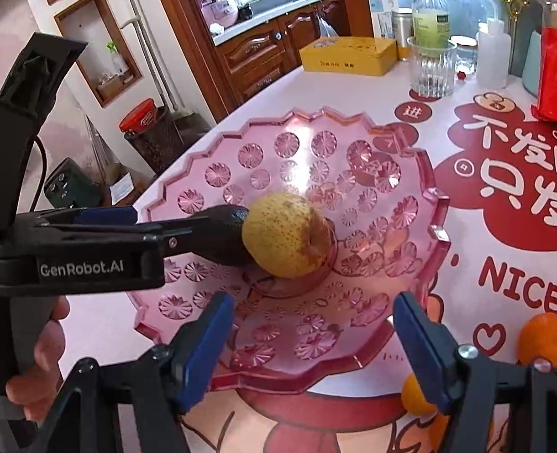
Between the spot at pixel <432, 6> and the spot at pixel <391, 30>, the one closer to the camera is the spot at pixel <432, 6>.
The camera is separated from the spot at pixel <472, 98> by 333mm.
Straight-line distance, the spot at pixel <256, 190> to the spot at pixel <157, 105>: 1278mm.
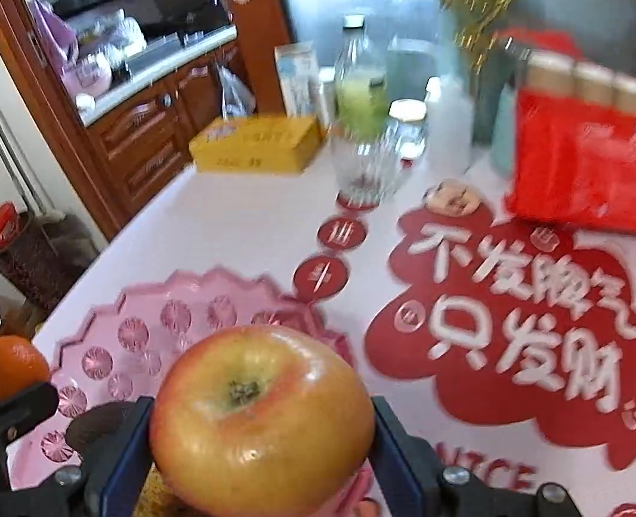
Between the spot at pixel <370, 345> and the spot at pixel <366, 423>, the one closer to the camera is the spot at pixel <366, 423>.
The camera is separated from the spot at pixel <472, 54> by 465mm.
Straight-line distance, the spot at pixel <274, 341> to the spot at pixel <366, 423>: 35mm.
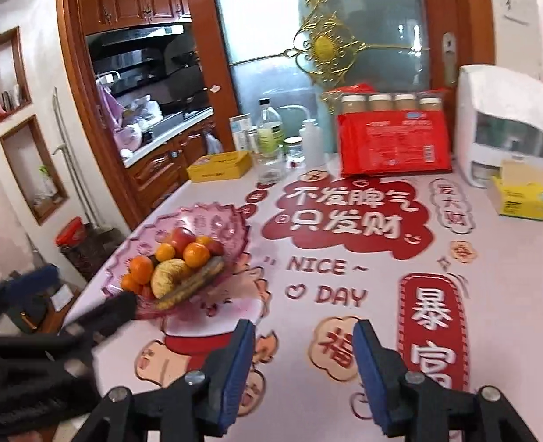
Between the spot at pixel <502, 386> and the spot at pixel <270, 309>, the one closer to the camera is the spot at pixel <502, 386>.
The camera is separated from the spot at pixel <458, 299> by 295mm.
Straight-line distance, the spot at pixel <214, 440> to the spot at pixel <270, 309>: 196mm.
